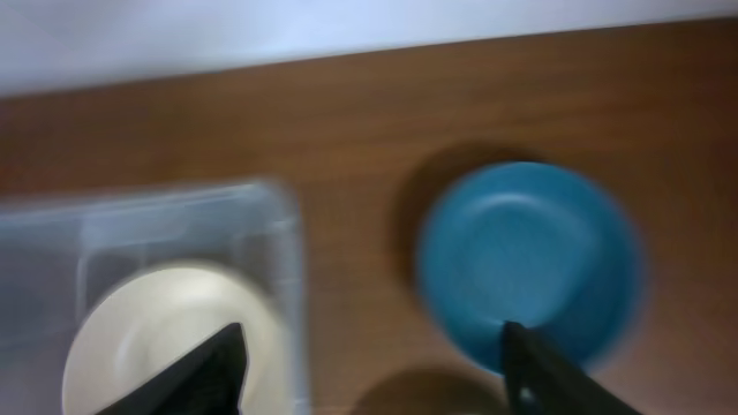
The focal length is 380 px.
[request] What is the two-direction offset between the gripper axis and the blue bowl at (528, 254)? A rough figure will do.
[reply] 17cm to the right, 14cm down
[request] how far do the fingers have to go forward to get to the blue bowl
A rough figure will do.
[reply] about 26cm
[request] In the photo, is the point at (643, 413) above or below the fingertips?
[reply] below
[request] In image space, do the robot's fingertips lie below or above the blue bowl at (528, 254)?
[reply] below
